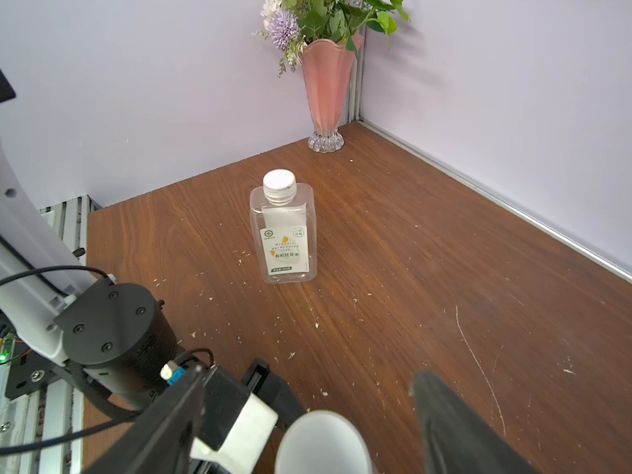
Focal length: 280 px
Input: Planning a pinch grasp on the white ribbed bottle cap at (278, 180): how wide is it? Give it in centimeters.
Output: From the image, the width of the white ribbed bottle cap at (278, 180) is estimated at 4.0 cm.
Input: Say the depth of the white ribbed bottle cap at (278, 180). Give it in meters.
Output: The distance from the camera to the white ribbed bottle cap at (278, 180) is 0.340 m.
